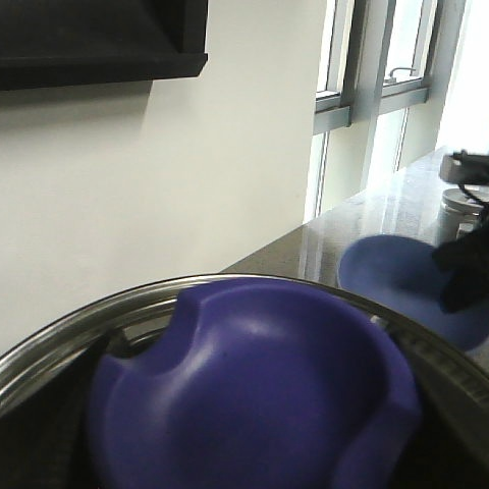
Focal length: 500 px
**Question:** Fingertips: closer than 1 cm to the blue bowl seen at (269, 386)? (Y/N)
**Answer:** N

